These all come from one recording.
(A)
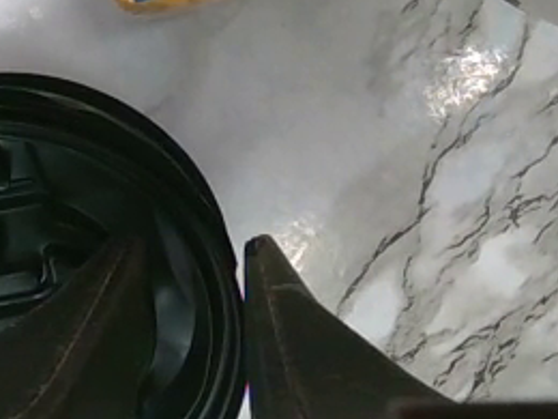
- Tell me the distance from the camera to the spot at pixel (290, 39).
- 18.8 centimeters
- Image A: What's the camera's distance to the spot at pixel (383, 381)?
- 8.3 centimeters
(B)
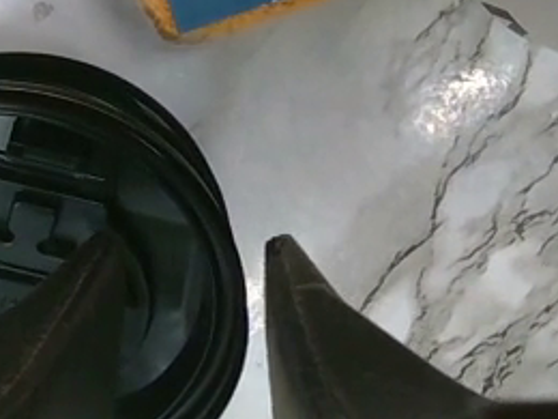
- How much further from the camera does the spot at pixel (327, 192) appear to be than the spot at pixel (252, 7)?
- 5.0 centimeters
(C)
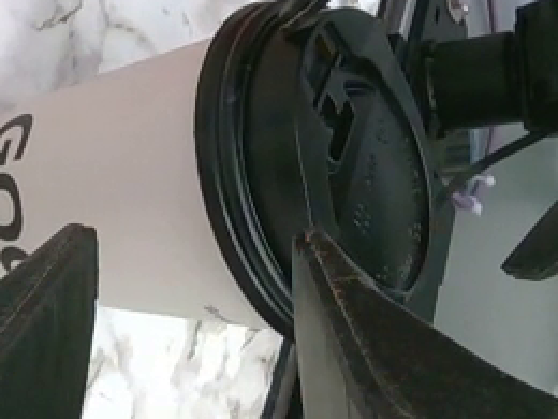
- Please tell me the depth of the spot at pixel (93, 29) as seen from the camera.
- 31.0 centimeters
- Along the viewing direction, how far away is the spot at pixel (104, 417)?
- 30.4 centimeters
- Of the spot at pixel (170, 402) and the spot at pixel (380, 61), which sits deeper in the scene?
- the spot at pixel (170, 402)
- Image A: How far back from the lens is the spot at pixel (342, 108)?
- 19.6 centimeters
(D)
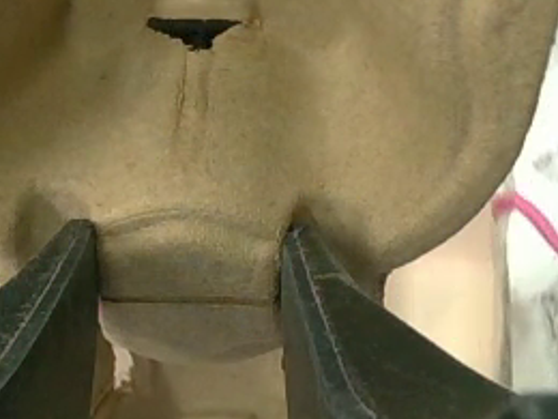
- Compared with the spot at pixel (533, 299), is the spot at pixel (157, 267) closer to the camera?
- yes
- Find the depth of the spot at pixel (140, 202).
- 14.1 centimeters
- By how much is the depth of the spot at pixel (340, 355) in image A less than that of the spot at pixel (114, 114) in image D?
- 5.7 centimeters
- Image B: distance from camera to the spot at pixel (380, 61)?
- 20.7 centimeters
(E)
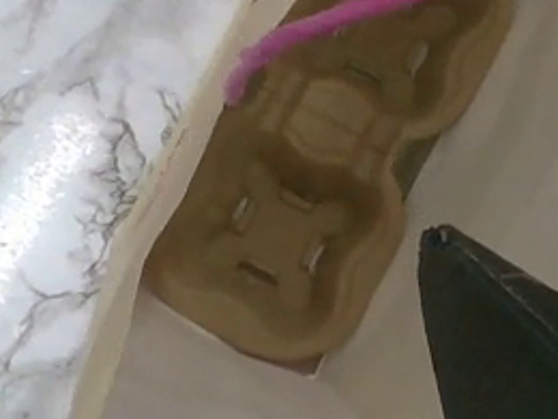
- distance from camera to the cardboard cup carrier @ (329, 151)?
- 38.7 centimeters
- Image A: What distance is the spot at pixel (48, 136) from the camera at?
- 14.0 centimeters
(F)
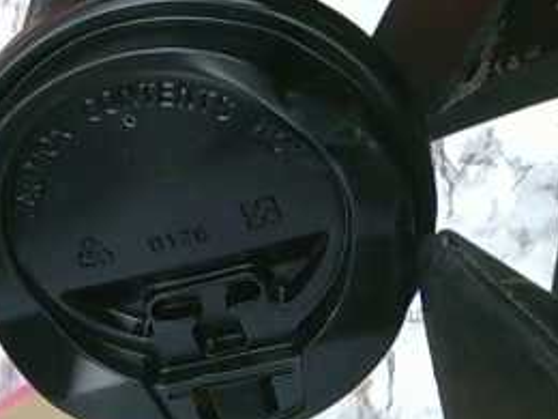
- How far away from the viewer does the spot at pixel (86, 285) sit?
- 15.0 centimeters
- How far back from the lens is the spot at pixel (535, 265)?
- 47.8 centimeters
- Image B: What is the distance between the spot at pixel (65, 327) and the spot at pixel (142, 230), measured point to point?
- 6.9 centimeters
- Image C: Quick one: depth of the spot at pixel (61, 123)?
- 23.2 centimeters
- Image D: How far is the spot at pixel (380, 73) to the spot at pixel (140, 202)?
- 4.6 centimeters
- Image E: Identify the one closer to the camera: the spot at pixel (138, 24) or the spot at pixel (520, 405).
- the spot at pixel (520, 405)
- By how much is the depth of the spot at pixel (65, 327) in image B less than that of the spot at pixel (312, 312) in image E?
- 30.3 centimeters
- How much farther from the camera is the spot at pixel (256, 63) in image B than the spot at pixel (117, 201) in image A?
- 5.3 centimeters
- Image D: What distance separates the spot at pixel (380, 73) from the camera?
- 14.0 centimeters
